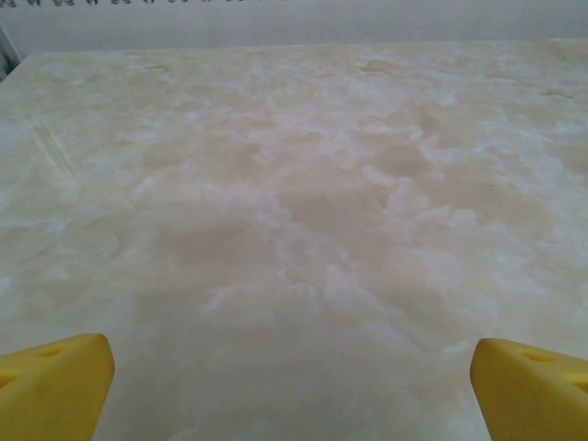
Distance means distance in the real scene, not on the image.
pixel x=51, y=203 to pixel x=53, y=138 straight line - 8 cm.
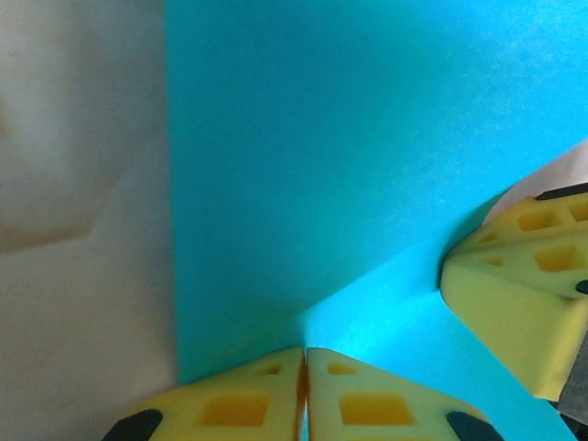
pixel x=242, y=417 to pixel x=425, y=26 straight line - 8 cm.
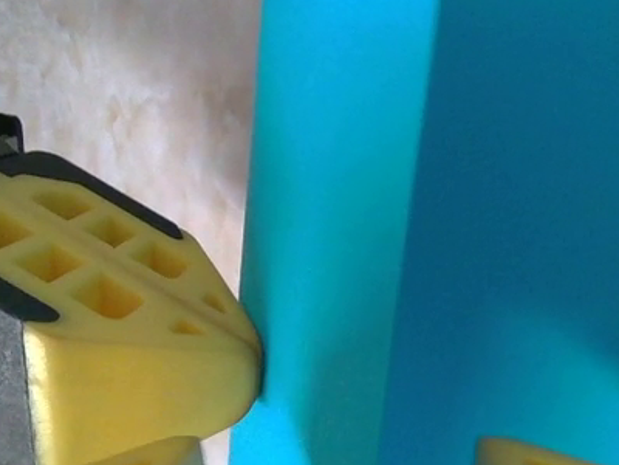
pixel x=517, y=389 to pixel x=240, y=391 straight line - 6 cm.
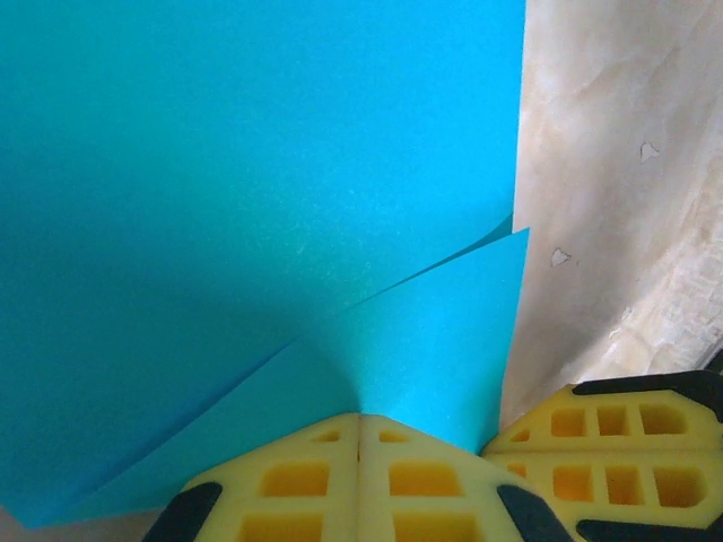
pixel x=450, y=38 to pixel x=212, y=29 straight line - 4 cm.
